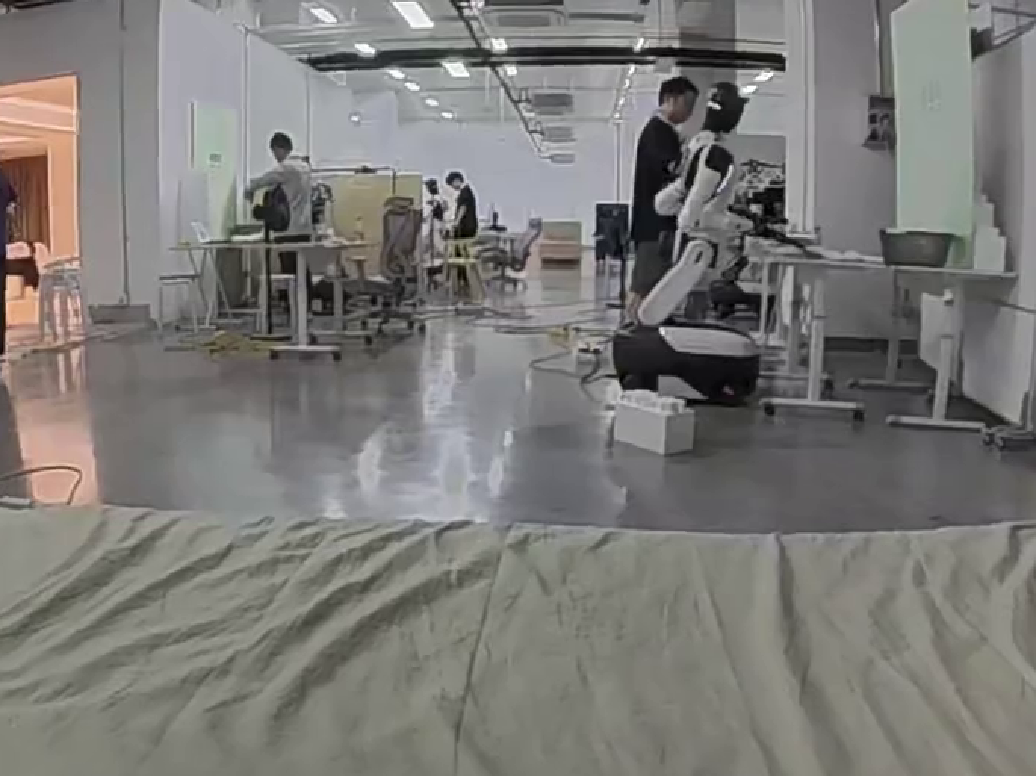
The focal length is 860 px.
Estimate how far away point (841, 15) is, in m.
5.171
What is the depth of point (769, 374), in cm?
440.7
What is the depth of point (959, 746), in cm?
52.0
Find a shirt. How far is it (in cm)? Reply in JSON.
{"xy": [660, 145], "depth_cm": 423.9}
